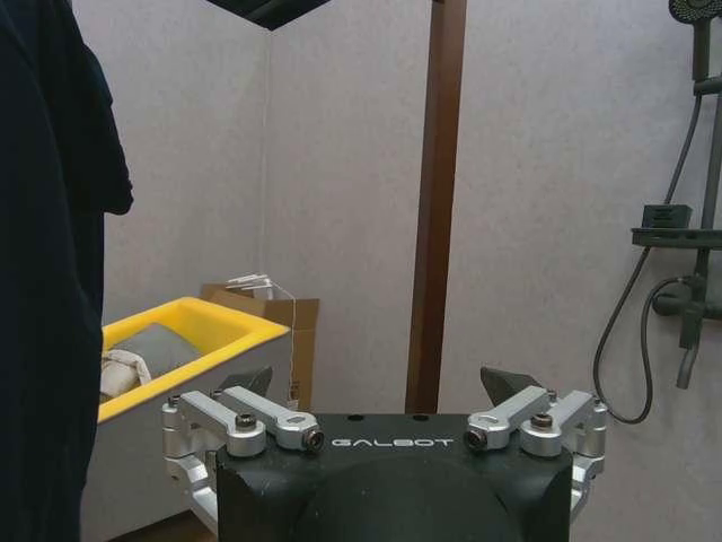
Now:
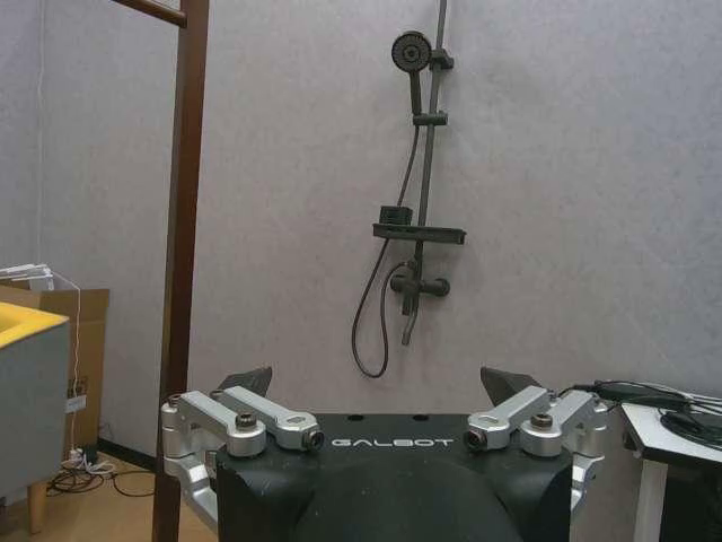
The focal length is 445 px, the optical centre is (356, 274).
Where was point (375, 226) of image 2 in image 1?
[634, 231]
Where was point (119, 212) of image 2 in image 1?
[328, 225]
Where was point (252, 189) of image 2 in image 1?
[465, 194]
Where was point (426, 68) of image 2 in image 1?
[717, 14]
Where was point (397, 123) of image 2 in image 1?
[662, 98]
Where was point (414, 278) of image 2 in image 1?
[695, 298]
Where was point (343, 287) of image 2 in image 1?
[582, 306]
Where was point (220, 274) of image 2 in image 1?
hidden
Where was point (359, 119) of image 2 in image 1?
[604, 100]
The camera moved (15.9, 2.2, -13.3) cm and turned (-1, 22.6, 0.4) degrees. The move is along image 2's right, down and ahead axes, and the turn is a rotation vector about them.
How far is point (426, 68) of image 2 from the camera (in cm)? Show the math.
In image 1: (717, 14)
Lens distortion: small
With the camera's turn undone = (717, 14) rotated by (1, -22.6, -0.4) degrees = (488, 53)
Parallax in x = 488 - 426 = 62 px
Pixels from centre = 488 - 356 = 132 px
Depth = (focal length * move right - pixels from centre * move ahead) / parallax = (445 * 15.9 - 132 * (-13.3)) / 62 = (7075.5 - (-1755.6)) / 62 = 8831.1 / 62 = 142.4 cm
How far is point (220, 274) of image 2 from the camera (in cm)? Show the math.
In image 1: hidden, so can't triangulate
Estimated depth: about 178.0 cm
